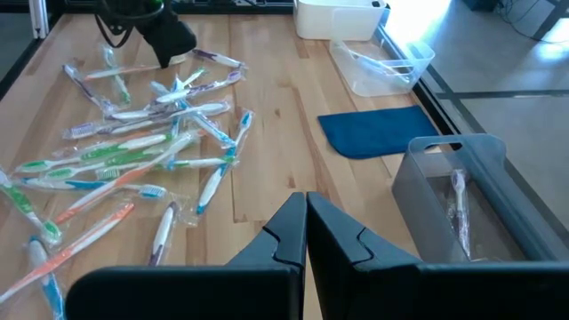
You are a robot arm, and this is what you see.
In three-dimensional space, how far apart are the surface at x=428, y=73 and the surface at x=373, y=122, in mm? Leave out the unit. 1971
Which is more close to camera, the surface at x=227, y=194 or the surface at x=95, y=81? surface at x=227, y=194
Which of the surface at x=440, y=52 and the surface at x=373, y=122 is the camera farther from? surface at x=440, y=52
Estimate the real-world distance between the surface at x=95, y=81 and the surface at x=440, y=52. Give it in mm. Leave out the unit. 2563
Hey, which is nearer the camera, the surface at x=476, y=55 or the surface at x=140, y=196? surface at x=140, y=196
